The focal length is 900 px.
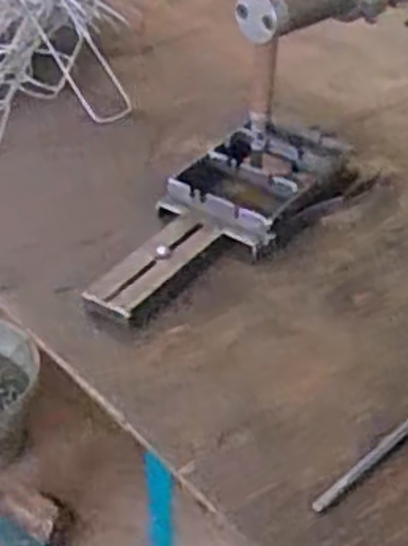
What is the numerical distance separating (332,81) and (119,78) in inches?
12.10

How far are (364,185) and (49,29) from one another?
53.5 cm

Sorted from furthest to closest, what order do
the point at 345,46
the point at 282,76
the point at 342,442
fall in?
1. the point at 345,46
2. the point at 282,76
3. the point at 342,442

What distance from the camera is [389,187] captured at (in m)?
1.10

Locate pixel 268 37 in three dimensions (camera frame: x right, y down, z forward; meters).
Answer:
(0.073, -0.267, 1.007)

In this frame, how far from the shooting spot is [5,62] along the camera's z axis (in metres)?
1.25

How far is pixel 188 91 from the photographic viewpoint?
1.29 metres

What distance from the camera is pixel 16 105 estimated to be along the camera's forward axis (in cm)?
124.0

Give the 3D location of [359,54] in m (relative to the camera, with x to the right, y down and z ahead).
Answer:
(0.243, -0.340, 1.382)

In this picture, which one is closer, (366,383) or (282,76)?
(366,383)

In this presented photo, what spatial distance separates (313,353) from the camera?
0.89 metres

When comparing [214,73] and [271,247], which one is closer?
[271,247]

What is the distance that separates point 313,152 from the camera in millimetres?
1108

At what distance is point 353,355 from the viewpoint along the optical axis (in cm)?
88.2

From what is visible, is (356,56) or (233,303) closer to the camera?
(233,303)

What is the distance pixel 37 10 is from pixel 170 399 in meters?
0.73

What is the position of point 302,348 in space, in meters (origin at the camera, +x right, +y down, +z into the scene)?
(0.097, 0.074, 0.891)

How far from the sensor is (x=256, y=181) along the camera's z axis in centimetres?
107.3

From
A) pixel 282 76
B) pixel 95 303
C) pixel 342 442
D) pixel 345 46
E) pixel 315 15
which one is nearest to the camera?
pixel 342 442

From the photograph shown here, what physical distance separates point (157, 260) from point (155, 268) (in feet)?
0.04

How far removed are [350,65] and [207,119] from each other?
254 mm

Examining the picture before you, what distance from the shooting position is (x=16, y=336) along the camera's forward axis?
183.8cm

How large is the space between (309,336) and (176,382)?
14.8 centimetres
